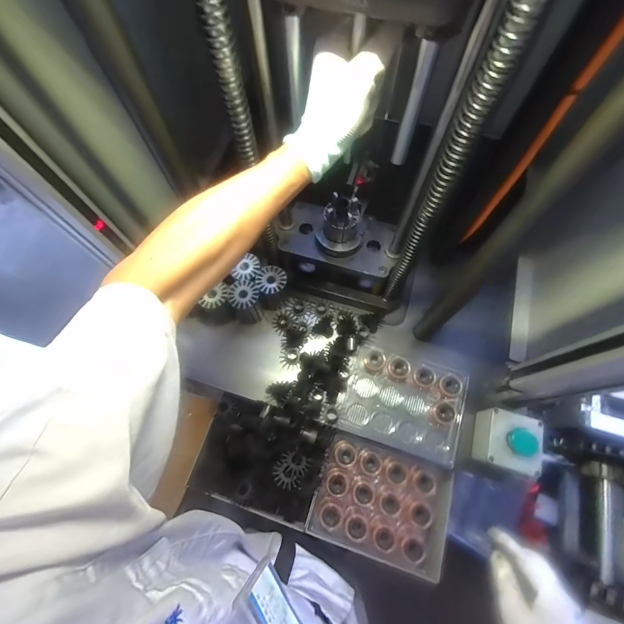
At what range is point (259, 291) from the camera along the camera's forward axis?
551 mm

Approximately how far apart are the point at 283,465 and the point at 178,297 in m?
0.36

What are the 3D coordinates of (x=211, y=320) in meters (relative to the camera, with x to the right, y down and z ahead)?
(-0.195, 0.017, 0.623)

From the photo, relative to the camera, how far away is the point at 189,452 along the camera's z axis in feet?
1.85

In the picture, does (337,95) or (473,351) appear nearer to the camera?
(337,95)

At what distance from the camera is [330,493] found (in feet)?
1.73

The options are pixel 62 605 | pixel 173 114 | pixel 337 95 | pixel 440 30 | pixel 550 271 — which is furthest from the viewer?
pixel 173 114

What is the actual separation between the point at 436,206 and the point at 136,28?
53.4cm

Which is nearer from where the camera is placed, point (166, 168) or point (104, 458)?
point (104, 458)

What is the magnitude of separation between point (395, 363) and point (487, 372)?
188 millimetres

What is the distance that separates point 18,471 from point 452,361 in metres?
0.65

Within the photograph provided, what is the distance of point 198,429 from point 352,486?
11.26 inches

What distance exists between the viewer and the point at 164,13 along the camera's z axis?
526 millimetres

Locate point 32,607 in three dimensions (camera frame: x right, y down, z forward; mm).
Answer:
(-122, 129, 140)

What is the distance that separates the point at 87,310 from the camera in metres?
0.24

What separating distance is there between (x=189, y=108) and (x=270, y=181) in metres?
0.51

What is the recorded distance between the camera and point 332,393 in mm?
553

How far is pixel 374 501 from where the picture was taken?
0.53 m

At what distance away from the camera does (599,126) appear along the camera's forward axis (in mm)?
205

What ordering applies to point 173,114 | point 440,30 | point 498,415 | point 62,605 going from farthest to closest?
point 173,114 → point 498,415 → point 440,30 → point 62,605

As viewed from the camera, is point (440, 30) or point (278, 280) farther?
point (278, 280)

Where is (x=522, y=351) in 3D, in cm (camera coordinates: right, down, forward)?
(38.2, 7.1, 58.4)

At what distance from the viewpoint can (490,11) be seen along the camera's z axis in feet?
0.76
